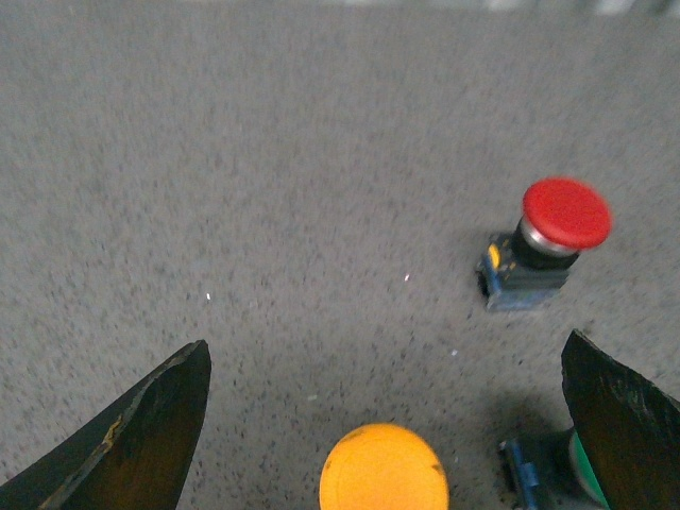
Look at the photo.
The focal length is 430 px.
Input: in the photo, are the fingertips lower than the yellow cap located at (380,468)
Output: No.
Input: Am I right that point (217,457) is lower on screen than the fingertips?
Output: Yes.
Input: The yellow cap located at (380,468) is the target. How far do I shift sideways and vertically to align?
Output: Right 3 mm, down 46 mm.
